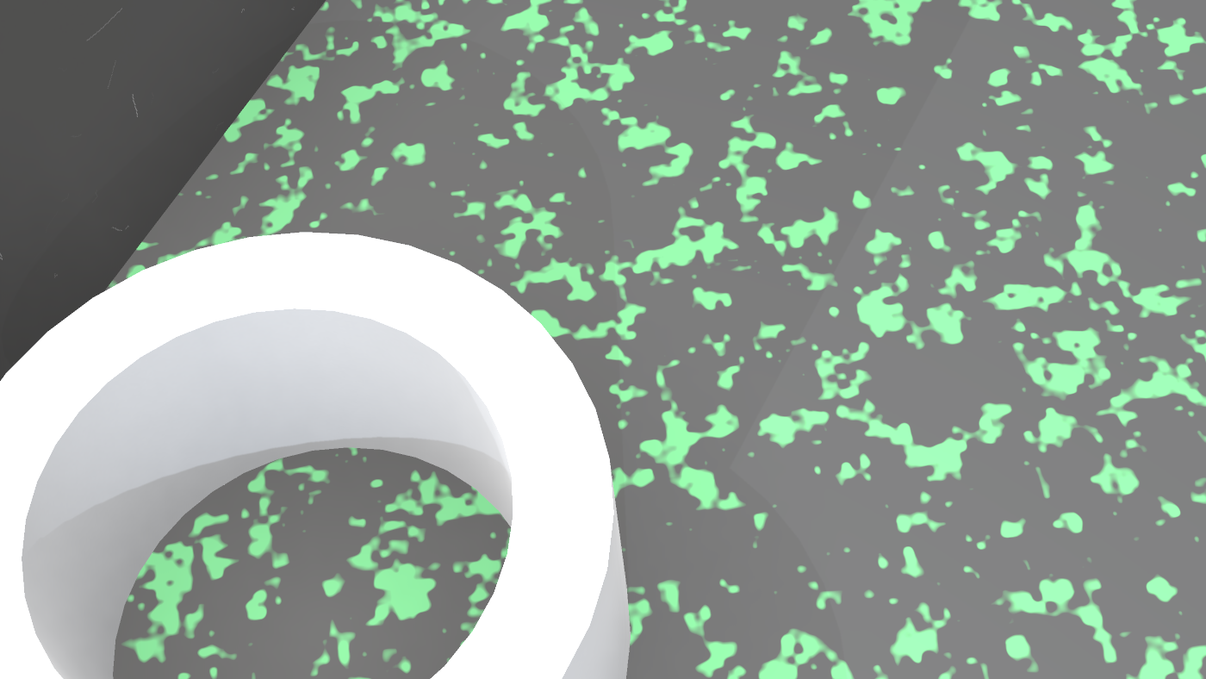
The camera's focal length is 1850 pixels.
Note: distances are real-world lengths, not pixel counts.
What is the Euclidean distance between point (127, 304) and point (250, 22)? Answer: 9.4 centimetres
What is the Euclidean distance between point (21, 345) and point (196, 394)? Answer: 5.1 centimetres
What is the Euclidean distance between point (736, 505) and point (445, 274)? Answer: 7.0 centimetres
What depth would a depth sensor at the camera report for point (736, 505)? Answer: 33.3 centimetres
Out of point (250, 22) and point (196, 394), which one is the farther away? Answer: point (250, 22)
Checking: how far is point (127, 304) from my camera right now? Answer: 30.6 centimetres
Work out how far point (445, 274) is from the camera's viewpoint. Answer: 30.5 centimetres
